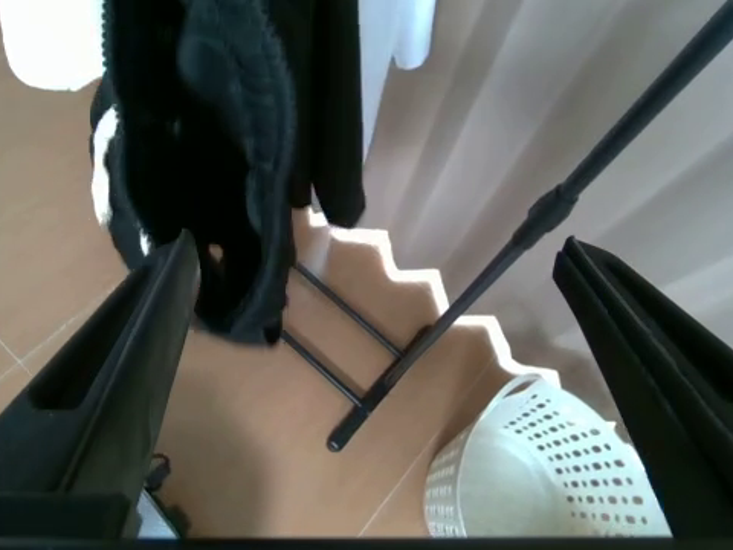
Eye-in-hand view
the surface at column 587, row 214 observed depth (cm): 87.6
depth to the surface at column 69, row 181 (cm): 129.3
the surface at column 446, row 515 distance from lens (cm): 94.6
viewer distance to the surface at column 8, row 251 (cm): 117.8
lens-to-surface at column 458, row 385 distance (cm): 129.6
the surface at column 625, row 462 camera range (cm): 99.0
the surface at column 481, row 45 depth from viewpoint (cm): 75.5
